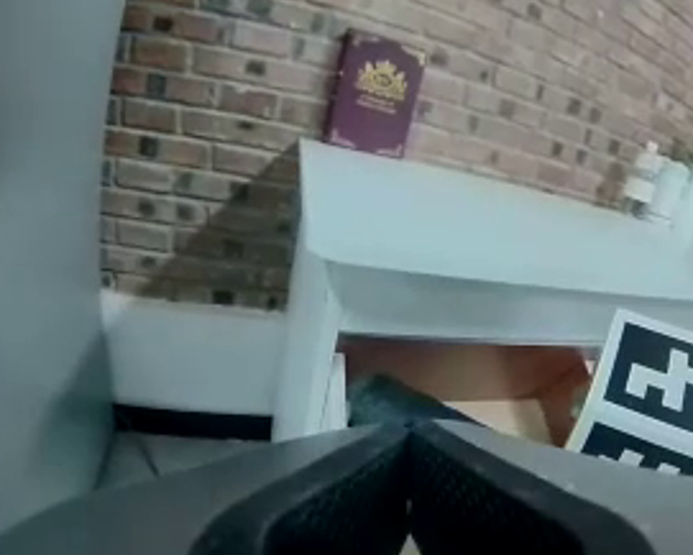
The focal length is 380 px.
Query: Give the depth of the spot at 264,428 relative to the camera.
A: 60.8cm
B: 98.0cm
C: 157.9cm
D: 37.7cm
Result: B
Query: Using depth, how far is the spot at 361,262 from the spot at 167,147?
A: 65.4cm
B: 96.7cm
Result: A
Query: Find out if the spot at 361,262 is farther than 10cm from the camera
A: Yes
B: No
Result: A
Query: How much depth separates the spot at 576,349 from the spot at 67,221?
A: 10.2cm
B: 16.3cm
Result: B
Query: Find the depth of the spot at 167,147.
A: 69.8cm
B: 36.6cm
C: 254.6cm
D: 133.3cm
Result: A
Query: what's the real distance the spot at 67,221 to the spot at 239,34
A: 28.1cm
B: 43.6cm
Result: B
Query: Tell me the distance from the viewpoint to the spot at 239,34.
A: 62.7cm
B: 40.8cm
C: 26.5cm
D: 96.4cm
Result: A
